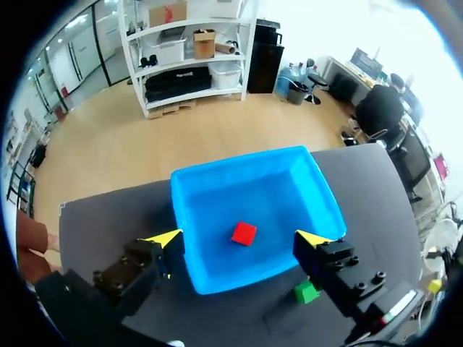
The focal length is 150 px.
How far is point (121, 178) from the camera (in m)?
0.993
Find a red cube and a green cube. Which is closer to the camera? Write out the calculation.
Red cube: at (244, 233), depth: about 20.6 cm
Green cube: at (306, 292), depth: about 16.7 cm
Depths: 16.7 < 20.6
Answer: green cube
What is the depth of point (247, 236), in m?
0.205
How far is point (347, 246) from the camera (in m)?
0.062
